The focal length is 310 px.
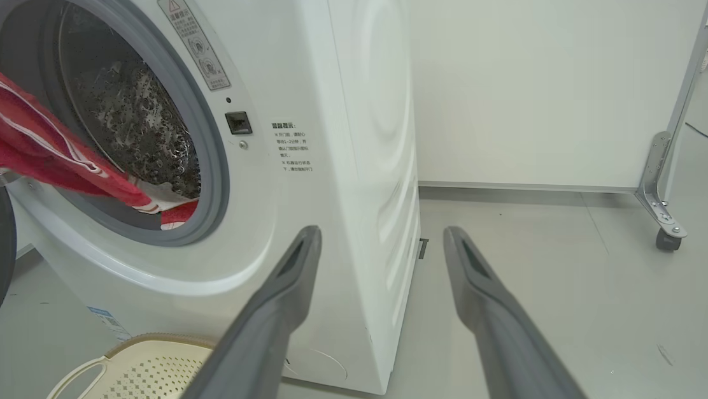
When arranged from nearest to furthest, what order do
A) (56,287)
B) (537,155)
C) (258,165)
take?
1. (258,165)
2. (537,155)
3. (56,287)

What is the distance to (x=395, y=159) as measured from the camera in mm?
526

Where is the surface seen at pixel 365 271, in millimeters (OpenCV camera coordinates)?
(13, 86, 370)

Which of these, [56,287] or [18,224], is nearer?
[18,224]

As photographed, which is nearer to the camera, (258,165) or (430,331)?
(258,165)

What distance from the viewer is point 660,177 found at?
741mm

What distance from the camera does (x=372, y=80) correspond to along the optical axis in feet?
1.280

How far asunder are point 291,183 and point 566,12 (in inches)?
28.35

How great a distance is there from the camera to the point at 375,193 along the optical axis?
409mm

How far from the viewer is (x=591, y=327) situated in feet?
1.762

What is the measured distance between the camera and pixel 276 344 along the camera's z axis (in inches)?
2.73

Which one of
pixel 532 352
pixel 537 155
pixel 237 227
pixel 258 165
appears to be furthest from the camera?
pixel 537 155

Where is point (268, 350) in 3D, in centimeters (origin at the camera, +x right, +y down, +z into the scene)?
(-1.9, 3.3, 6.6)

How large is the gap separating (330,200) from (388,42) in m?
0.285

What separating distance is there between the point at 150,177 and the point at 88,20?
20.8 cm

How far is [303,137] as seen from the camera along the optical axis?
0.275 m

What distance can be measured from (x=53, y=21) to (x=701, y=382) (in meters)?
1.033

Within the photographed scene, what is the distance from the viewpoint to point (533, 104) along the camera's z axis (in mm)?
758

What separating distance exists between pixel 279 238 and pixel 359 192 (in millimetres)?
100

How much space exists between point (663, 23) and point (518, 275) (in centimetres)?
59.0

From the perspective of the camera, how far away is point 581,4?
0.639 m

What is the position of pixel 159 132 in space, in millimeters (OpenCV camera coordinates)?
(-274, -93, 457)

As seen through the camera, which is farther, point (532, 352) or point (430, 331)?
point (430, 331)
